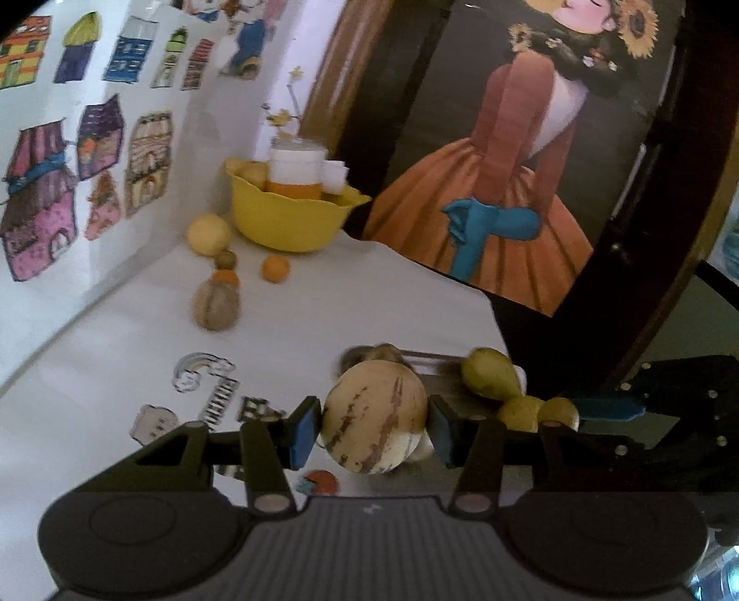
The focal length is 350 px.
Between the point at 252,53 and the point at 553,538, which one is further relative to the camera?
the point at 252,53

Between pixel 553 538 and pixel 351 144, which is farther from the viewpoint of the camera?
pixel 351 144

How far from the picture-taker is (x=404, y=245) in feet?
2.830

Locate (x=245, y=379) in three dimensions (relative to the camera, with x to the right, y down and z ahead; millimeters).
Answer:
(-109, 51, 279)

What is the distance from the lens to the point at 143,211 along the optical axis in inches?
11.34

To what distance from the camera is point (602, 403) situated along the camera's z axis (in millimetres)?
172

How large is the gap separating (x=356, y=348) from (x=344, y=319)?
0.228 ft

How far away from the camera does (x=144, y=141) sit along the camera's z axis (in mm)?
242

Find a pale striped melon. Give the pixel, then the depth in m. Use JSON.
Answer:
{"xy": [375, 423], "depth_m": 0.136}

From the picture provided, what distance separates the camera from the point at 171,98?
0.249 metres

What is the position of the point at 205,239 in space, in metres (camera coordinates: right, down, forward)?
(-0.210, -0.101, 0.387)

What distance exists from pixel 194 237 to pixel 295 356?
0.215 meters

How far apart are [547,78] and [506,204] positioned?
0.353 metres

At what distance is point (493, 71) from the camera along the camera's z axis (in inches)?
23.57

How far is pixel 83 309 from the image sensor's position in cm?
24.3

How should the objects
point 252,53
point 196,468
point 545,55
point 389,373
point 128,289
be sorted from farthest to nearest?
point 545,55
point 252,53
point 128,289
point 389,373
point 196,468

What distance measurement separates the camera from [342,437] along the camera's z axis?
0.452ft

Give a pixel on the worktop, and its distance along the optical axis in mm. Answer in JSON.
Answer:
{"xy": [323, 318], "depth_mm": 393}

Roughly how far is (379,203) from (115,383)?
2.361 feet
